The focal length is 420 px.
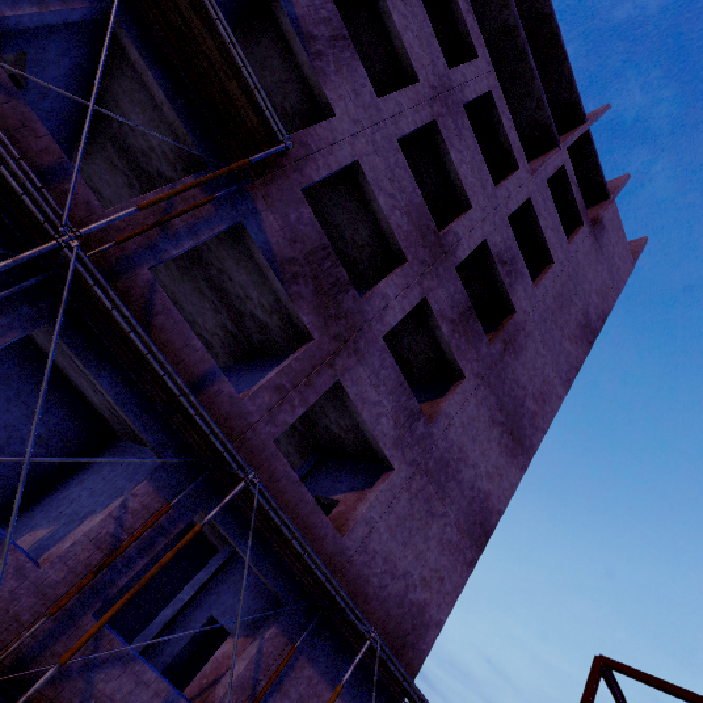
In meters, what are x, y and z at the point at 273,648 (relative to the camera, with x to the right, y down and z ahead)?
(-1.55, 5.92, 8.00)

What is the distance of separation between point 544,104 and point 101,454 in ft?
71.9

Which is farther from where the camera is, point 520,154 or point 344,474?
point 520,154

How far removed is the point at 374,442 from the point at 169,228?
6.57 metres

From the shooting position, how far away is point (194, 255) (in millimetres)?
11661

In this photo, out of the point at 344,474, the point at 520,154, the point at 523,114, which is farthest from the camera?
the point at 523,114

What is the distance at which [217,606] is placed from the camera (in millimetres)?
10078

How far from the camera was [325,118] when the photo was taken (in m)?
11.5

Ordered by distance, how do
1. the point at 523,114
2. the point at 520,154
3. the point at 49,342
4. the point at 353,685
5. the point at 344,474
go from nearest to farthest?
the point at 353,685
the point at 49,342
the point at 344,474
the point at 520,154
the point at 523,114

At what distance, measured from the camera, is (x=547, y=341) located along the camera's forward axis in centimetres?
1653

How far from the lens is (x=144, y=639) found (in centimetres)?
1012

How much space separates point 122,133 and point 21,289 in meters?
6.24

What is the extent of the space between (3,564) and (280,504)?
478cm

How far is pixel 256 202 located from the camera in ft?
29.4

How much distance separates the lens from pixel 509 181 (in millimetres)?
15837

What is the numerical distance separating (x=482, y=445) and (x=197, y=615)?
30.5ft

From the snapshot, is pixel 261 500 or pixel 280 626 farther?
pixel 280 626

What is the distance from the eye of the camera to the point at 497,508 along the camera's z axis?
13.3 meters

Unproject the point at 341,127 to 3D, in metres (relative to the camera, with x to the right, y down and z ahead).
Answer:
(-0.24, -5.51, 10.75)

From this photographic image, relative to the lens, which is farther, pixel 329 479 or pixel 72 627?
pixel 329 479

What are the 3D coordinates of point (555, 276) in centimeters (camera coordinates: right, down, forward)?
(835, -303, 1750)

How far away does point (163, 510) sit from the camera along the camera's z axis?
269 inches

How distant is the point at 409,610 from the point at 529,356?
9.65 m
